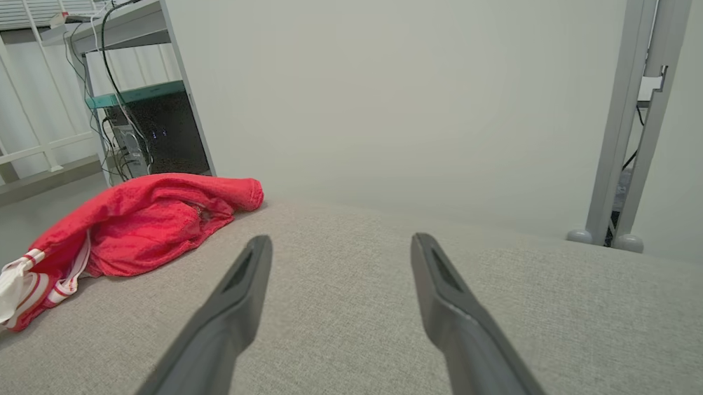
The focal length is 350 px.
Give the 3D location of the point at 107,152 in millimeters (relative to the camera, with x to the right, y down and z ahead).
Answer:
(-1257, -234, 1717)

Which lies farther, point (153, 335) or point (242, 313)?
point (153, 335)

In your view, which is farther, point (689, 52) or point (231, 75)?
point (231, 75)

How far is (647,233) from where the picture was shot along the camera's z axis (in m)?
0.552

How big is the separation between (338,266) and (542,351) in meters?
0.183

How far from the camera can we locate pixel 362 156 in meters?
0.761

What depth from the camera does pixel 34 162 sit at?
2.143 m

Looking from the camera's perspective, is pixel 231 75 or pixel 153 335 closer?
pixel 153 335

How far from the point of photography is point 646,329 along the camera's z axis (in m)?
0.233

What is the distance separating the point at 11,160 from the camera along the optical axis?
6.523 ft

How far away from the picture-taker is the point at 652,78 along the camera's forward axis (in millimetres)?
486

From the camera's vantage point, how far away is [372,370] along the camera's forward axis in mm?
221

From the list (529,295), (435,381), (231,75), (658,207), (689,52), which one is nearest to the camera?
(435,381)

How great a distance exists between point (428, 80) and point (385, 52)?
98 mm

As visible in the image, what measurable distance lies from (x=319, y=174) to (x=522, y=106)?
45.8 cm

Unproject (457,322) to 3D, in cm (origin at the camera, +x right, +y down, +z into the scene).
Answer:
(2.4, 2.8, 7.7)

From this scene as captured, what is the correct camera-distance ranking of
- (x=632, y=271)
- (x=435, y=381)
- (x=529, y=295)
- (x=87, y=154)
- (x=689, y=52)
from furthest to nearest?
(x=87, y=154) → (x=689, y=52) → (x=632, y=271) → (x=529, y=295) → (x=435, y=381)

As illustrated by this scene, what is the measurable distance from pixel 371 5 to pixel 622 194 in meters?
0.524

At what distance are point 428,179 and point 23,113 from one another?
8.432 feet

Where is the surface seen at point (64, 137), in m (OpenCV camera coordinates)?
(-1.925, -0.405, 2.212)

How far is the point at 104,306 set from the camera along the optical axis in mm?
325

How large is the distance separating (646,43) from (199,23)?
89.0 cm

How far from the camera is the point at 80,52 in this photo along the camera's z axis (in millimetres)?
1396
